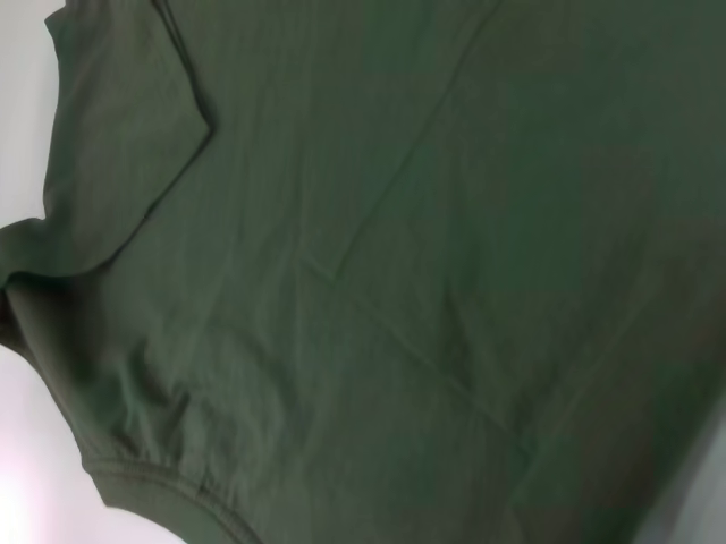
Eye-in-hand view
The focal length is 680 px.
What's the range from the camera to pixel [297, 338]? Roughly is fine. 295 mm
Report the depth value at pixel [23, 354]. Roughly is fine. 453 mm
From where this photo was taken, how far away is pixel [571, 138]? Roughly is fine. 219 mm
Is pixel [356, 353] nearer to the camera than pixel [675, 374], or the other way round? pixel [675, 374]
